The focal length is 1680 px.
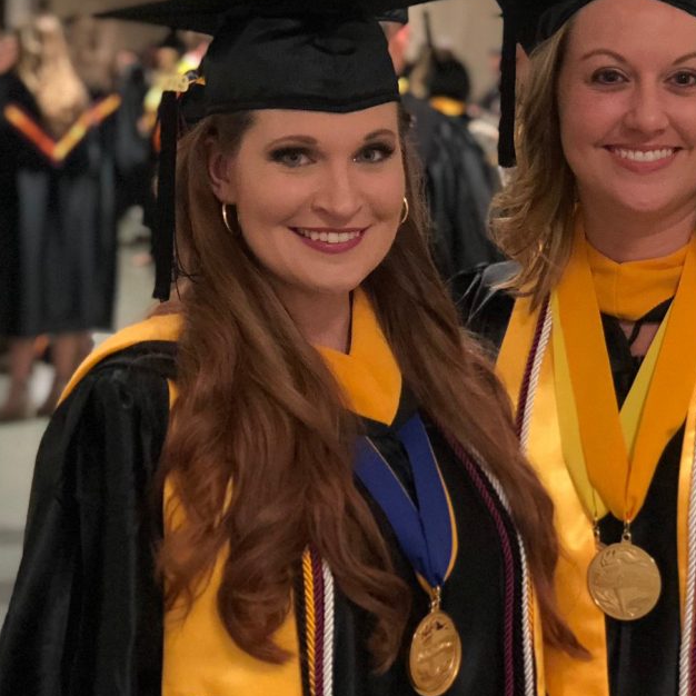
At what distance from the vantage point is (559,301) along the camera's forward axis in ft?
7.31

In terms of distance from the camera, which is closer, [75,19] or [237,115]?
[237,115]

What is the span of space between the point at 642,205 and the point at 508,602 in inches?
21.9

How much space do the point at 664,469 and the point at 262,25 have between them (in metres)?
0.73

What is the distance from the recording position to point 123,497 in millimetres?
1738

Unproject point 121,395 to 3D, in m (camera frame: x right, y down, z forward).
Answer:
(-0.24, 0.05, 1.76)

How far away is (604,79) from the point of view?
2.17 m

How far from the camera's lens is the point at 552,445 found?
2.13 metres

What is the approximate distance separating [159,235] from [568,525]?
2.01 feet

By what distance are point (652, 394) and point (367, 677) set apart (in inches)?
21.5

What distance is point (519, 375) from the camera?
7.28 feet

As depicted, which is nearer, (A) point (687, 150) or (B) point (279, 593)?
(B) point (279, 593)

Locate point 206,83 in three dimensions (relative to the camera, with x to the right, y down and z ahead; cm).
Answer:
(-16, -30, 191)

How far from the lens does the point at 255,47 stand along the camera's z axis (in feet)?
6.17

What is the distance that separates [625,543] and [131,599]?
2.09 ft

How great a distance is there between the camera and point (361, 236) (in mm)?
1849

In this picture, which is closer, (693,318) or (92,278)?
(693,318)

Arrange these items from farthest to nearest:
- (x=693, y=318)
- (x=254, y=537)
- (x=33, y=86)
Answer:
1. (x=33, y=86)
2. (x=693, y=318)
3. (x=254, y=537)

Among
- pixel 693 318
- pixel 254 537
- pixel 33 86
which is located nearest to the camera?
pixel 254 537

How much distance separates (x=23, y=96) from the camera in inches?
320

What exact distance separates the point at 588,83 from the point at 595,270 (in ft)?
0.82

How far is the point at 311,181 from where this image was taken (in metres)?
1.82

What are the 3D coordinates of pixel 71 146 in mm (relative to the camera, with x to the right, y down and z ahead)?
(-1374, -1004, 8363)
